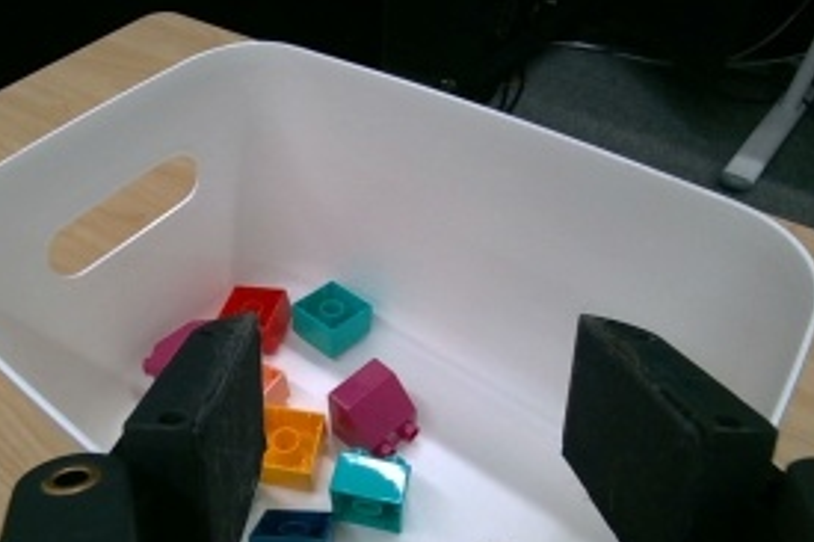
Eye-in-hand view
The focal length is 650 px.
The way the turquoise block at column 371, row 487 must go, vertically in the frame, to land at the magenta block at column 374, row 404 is up.
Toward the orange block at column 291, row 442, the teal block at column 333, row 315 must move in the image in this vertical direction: down.
